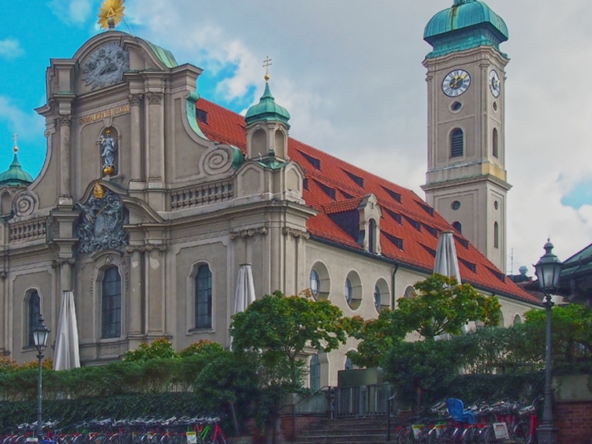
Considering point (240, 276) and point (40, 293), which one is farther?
point (40, 293)

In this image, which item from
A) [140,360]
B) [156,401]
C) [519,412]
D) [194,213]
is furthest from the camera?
[194,213]

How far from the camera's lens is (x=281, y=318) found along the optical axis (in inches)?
1390

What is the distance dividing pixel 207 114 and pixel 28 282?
12.2m

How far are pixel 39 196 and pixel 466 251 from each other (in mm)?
25915

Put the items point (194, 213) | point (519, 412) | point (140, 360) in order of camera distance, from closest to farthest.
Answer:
point (519, 412) → point (140, 360) → point (194, 213)

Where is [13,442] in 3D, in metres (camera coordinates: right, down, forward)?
(-8.42, 6.57, 34.23)

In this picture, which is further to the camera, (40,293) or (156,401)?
(40,293)

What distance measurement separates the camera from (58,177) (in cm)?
5499

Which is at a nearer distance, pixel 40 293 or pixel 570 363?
pixel 570 363

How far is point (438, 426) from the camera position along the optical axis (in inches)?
993

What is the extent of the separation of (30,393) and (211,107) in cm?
2036

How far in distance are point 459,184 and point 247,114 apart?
28048 mm

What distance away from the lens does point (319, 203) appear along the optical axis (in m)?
54.3

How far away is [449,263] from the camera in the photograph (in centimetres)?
4523

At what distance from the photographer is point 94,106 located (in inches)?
2138

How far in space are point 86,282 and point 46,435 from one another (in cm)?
1890

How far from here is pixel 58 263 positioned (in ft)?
177

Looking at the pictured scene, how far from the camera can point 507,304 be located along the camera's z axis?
220 ft

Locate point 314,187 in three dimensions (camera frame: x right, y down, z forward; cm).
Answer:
(92, -169, 5606)

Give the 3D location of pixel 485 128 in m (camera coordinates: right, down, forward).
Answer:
(12.00, -5.95, 73.33)

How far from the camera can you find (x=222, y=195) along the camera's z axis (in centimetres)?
4910

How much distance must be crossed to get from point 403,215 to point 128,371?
29481 millimetres
